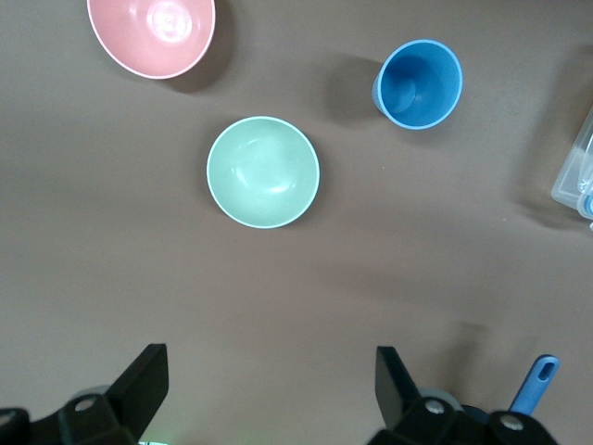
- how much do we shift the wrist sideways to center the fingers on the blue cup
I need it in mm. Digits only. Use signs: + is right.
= 160
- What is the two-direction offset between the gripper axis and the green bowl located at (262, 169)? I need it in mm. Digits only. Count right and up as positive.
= (-34, 95)
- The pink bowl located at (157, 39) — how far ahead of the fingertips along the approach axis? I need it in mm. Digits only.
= 292
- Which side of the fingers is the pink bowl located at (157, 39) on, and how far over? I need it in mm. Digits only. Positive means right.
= -154
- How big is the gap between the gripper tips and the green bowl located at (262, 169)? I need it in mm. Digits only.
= 343
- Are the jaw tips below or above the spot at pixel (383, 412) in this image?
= above
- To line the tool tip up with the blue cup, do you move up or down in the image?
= up
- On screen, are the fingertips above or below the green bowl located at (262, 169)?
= below
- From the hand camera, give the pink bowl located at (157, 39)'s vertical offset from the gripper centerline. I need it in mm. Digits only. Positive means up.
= 248
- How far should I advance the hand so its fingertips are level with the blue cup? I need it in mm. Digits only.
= 293
